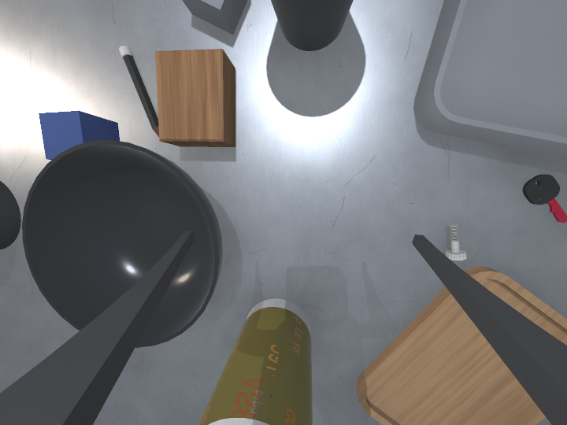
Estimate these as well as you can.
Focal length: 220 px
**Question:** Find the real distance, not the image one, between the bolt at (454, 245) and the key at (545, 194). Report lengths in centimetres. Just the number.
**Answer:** 8.1

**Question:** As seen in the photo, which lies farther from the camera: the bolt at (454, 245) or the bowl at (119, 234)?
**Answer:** bowl

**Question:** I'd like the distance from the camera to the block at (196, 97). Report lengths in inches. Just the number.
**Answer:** 6.8

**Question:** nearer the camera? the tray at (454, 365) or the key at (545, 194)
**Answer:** key

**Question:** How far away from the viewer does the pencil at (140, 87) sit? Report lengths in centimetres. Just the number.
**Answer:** 20.1

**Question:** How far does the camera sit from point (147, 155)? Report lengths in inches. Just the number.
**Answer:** 6.7

